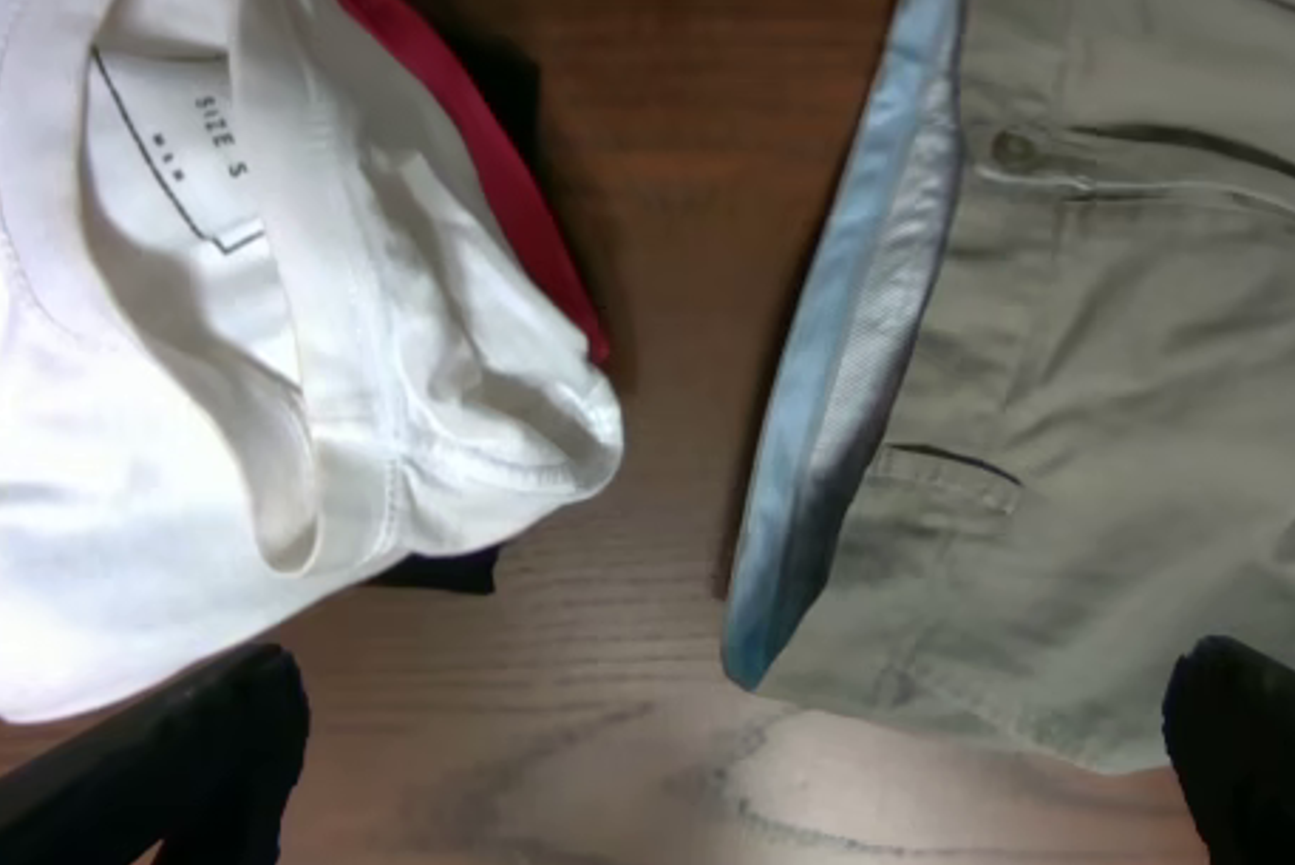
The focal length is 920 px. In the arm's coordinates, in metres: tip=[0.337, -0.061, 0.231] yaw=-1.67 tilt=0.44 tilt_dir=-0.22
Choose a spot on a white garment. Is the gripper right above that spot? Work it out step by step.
White garment: pixel (213, 381)
Spot straight below the gripper: (698, 443)
Gap right in the image: about -0.110 m
Gap up in the image: about 0.027 m
Image right, in the arm's axes = (cos(yaw), sin(yaw)) = (cos(-1.67), sin(-1.67)) = (-0.099, -0.995)
Image up, in the arm's axes = (-sin(yaw), cos(yaw)) = (0.995, -0.099)
Move = gap right * image right + gap up * image up = -0.110 * (-0.099, -0.995) + 0.027 * (0.995, -0.099) = (0.038, 0.107) m
Target = tip + move = (0.337, -0.061) + (0.038, 0.107) = (0.375, 0.046) m
Length of the move = sqrt(0.038^2 + 0.107^2) = 0.114 m
Lined up (within 0.02 m)? 0.114 >= 0.02, so no
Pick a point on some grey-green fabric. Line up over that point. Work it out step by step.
Grey-green fabric: pixel (1259, 429)
Spot straight below the gripper: (698, 443)
Gap right in the image: about 0.212 m
Gap up in the image: about 0.005 m
Image right, in the arm's axes = (cos(yaw), sin(yaw)) = (cos(-1.67), sin(-1.67)) = (-0.099, -0.995)
Image up, in the arm's axes = (-sin(yaw), cos(yaw)) = (0.995, -0.099)
Move = gap right * image right + gap up * image up = 0.212 * (-0.099, -0.995) + 0.005 * (0.995, -0.099) = (-0.016, -0.211) m
Target = tip + move = (0.337, -0.061) + (-0.016, -0.211) = (0.321, -0.272) m
Length of the move = sqrt((-0.016)^2 + (-0.211)^2) = 0.212 m
Already lined up (within 0.02 m)? 0.212 >= 0.02, so no
